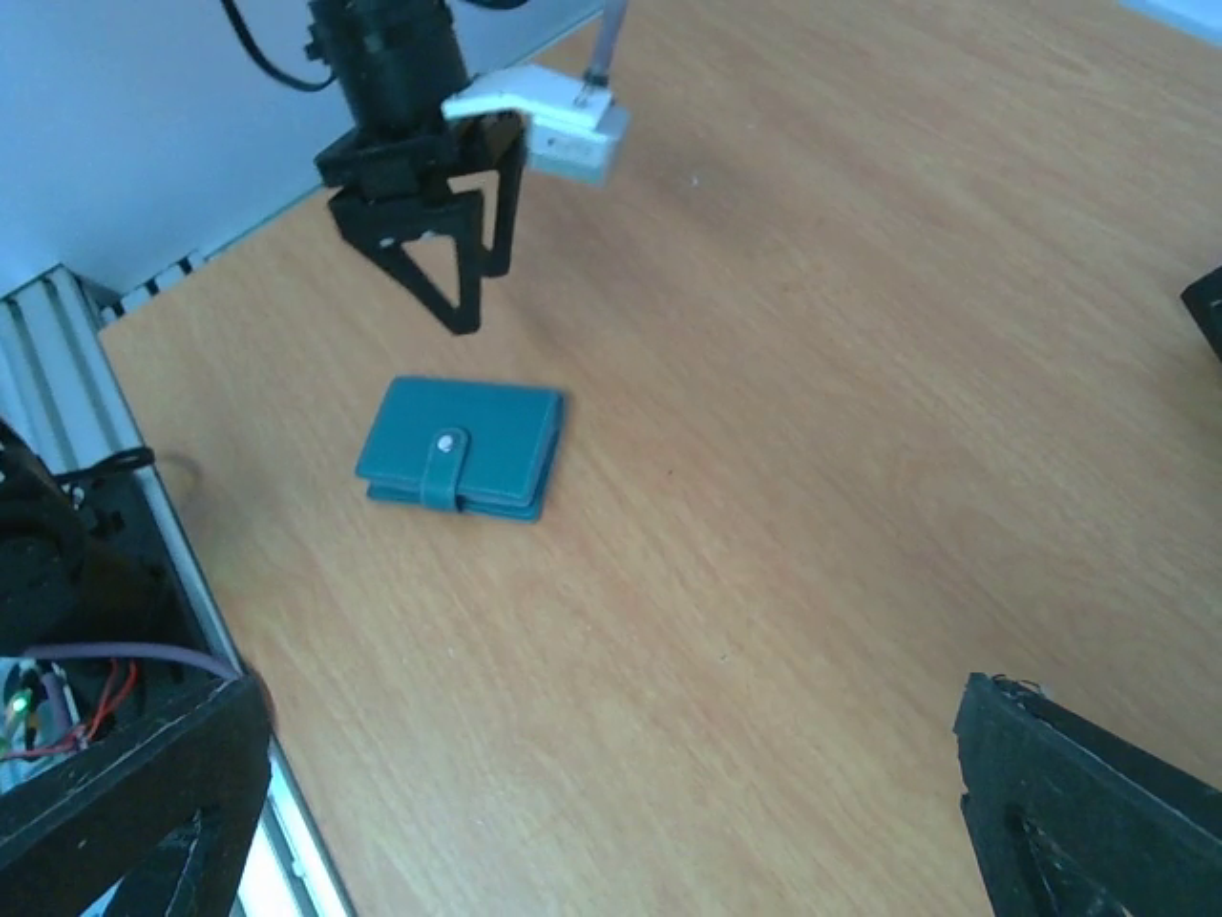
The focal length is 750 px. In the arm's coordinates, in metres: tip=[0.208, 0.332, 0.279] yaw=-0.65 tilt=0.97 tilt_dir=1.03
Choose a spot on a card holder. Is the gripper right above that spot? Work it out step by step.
Card holder: at (451, 447)
Spot straight below the gripper: (710, 826)
Error right in the picture ~ -0.128 m
Error up in the picture ~ 0.184 m
Picture right, in the arm's axes = (cos(yaw), sin(yaw)) = (cos(-0.65), sin(-0.65)) = (0.796, -0.605)
Picture up, in the arm's axes = (-sin(yaw), cos(yaw)) = (0.605, 0.796)
Move = error right * picture right + error up * picture up = -0.128 * (0.796, -0.605) + 0.184 * (0.605, 0.796) = (0.009, 0.224) m
Target = tip + move = (0.208, 0.332) + (0.009, 0.224) = (0.217, 0.556) m
Length of the move = sqrt(0.009**2 + 0.224**2) = 0.224 m
Lined up (within 0.02 m)? 0.224 >= 0.02, so no
